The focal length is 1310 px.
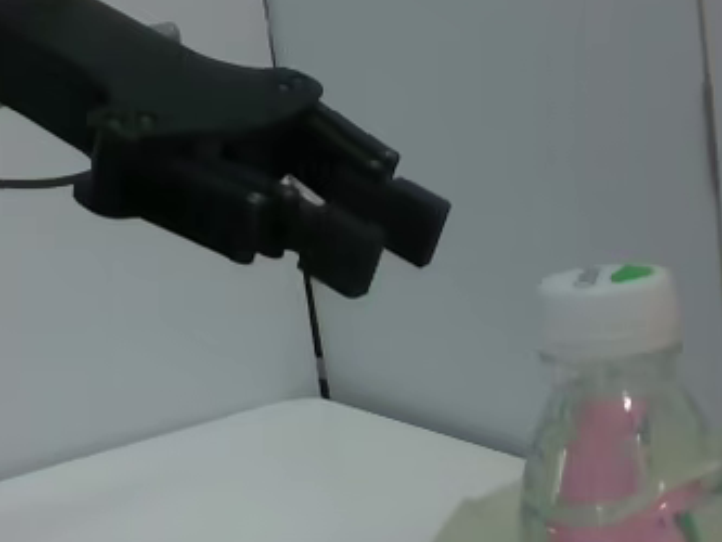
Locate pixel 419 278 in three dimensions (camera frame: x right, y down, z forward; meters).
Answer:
(0.036, 0.005, 0.822)

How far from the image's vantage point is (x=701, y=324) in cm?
62.2

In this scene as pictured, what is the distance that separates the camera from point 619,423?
12.62 inches

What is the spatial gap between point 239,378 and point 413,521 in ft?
0.89

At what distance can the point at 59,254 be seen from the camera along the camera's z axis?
850 mm

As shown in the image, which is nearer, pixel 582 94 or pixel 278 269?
pixel 582 94

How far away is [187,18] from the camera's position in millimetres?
880

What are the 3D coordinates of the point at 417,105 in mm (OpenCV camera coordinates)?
(33, -98, 784)

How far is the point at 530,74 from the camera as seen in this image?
0.69 m

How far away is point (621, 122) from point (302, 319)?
1.199ft

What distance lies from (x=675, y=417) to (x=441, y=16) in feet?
1.50

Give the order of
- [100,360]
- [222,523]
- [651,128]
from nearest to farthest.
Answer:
[651,128] < [222,523] < [100,360]

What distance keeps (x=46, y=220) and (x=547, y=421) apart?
0.57 meters

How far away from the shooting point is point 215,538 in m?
0.69

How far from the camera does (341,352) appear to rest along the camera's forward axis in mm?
930

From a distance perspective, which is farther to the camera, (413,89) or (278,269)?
(278,269)

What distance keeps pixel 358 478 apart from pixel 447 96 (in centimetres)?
22.5

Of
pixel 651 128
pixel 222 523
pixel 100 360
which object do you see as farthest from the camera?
pixel 100 360

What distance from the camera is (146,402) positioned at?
893mm

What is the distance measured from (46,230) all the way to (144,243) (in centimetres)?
6.9

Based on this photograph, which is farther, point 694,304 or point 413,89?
point 413,89

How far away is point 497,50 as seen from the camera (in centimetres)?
70.8

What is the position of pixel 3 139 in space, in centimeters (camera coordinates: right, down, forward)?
(-22.8, -8.4, 82.4)
